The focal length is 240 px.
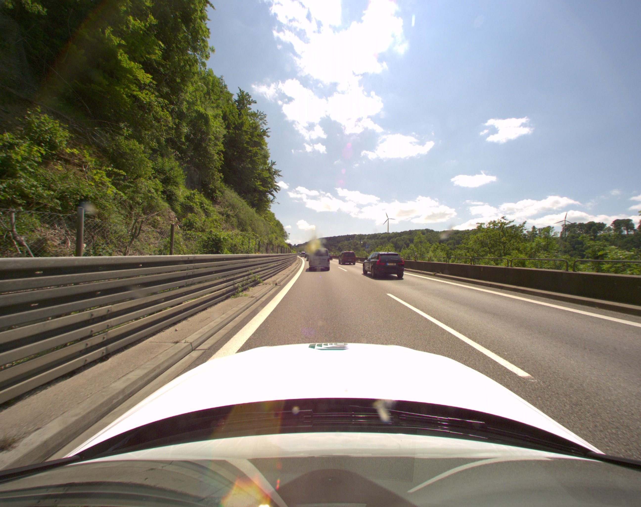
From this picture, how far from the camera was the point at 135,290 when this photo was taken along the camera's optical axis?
3621mm

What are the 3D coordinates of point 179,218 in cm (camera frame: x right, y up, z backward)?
(-850, 195, -1399)

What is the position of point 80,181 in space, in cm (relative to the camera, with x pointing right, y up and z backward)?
(-732, 208, -718)

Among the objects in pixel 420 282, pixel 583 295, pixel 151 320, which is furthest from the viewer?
pixel 420 282

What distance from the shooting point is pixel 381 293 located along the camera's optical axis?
9.23m

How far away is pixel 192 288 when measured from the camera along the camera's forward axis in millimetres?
5315

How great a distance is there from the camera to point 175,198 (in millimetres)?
14090

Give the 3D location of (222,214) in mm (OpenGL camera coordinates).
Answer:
(-8842, 3228, -20709)

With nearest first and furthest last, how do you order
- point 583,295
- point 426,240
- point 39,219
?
point 39,219 < point 583,295 < point 426,240

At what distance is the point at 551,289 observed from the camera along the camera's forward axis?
8382mm

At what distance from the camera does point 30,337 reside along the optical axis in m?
2.41

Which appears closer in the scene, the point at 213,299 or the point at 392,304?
the point at 213,299

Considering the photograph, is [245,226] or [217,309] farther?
[245,226]

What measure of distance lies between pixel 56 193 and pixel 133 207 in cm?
354

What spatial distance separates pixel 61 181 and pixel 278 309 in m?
8.30

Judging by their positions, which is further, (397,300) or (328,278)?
(328,278)

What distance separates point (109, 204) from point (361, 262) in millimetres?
31663

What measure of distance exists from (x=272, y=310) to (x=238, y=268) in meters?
2.74

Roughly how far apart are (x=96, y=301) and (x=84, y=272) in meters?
0.40

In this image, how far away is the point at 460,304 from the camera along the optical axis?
23.1ft

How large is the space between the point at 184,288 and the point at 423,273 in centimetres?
1534

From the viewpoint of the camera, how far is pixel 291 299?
8124mm

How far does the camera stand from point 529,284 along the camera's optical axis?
30.5ft
